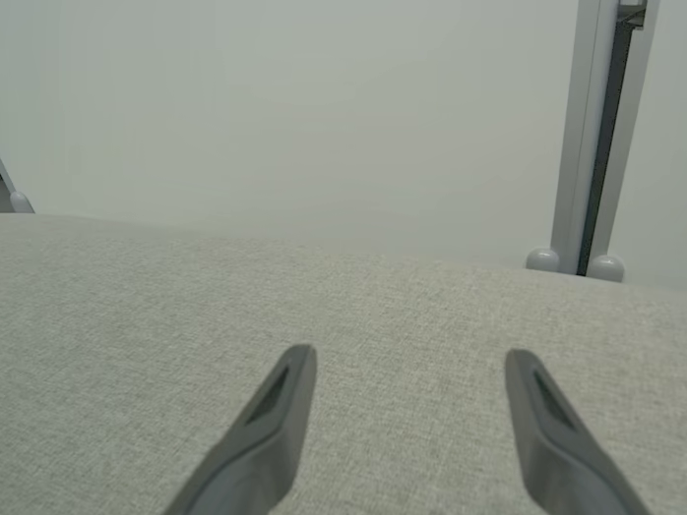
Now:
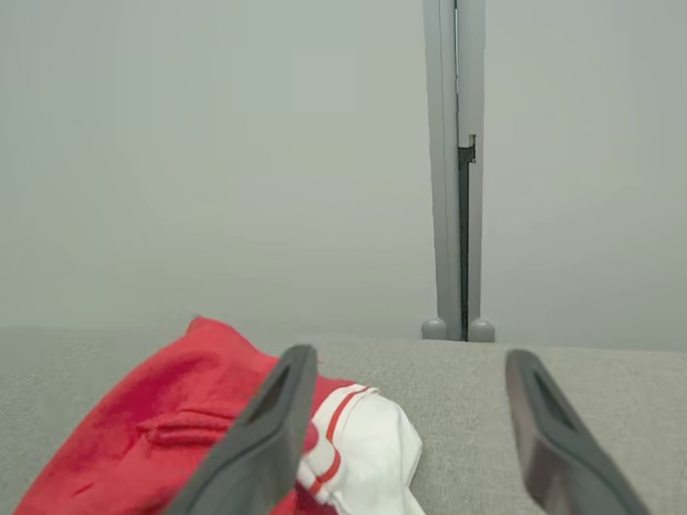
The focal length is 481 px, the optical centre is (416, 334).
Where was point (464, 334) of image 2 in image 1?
[581, 269]
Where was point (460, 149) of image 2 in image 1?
[621, 10]
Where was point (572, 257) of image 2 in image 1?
out of view
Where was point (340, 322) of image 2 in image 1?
[424, 245]
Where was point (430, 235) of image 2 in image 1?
[558, 135]
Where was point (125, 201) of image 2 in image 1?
[183, 77]
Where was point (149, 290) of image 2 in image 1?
[208, 189]
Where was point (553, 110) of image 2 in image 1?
out of view
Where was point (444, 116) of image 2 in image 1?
out of view
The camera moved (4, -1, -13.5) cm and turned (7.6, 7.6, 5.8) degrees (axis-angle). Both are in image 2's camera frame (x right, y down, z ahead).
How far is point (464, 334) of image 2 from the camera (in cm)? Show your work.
In image 1: (581, 269)
Lens distortion: small
Without the rotation = (581, 269) rotated by (-7.6, -7.6, -5.8) degrees = (507, 322)
Disparity in x = 507 − 464 = 43 px
Pixels from centre = 507 − 416 = 91 px
Depth = (focal length × move right − pixels from centre × move ahead) ÷ disparity = (481 × 4 − 91 × (-13.5)) ÷ 43 = (1924 − (-1228.5)) ÷ 43 = 3152.5 ÷ 43 = 73.3 cm
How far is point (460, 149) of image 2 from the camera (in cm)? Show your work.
In image 1: (621, 10)
Lens distortion: too large to triangulate
Depth ≈ 61.8 cm
